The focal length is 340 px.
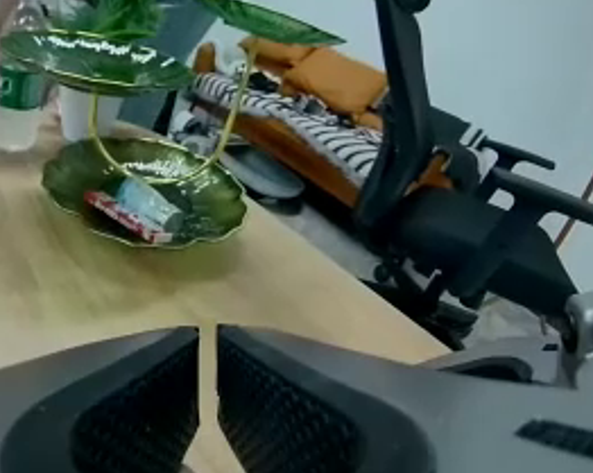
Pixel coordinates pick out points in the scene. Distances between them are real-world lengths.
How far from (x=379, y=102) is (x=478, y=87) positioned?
54.7cm

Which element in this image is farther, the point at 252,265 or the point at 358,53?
the point at 358,53

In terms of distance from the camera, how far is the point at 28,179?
33.3cm

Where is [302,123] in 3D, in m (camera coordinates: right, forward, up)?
(0.040, 1.593, 0.535)

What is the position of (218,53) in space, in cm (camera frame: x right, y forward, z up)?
(-47.2, 195.8, 118.4)

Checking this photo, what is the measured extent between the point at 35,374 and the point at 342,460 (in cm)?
6.9

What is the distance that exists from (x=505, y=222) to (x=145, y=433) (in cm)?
73.6

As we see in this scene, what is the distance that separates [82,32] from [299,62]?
1832mm

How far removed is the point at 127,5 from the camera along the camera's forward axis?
37.8 cm

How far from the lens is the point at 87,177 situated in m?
0.361

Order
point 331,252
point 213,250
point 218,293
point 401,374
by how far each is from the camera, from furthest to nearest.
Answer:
1. point 331,252
2. point 213,250
3. point 218,293
4. point 401,374

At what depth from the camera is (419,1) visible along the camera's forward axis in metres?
0.906

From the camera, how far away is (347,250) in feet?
5.077

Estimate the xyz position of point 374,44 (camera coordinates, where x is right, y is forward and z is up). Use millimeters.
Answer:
(531, 1919, 1147)

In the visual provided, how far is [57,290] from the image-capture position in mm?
248

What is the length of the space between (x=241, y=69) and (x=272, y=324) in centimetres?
195.9

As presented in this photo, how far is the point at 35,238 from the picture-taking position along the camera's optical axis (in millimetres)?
275

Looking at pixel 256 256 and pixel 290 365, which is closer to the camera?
pixel 290 365

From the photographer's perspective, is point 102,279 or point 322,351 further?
point 102,279

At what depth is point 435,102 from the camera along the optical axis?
1.825 meters

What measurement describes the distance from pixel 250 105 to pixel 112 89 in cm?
161.6

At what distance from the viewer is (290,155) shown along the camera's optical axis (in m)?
1.649

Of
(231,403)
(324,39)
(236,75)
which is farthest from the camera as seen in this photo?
(236,75)
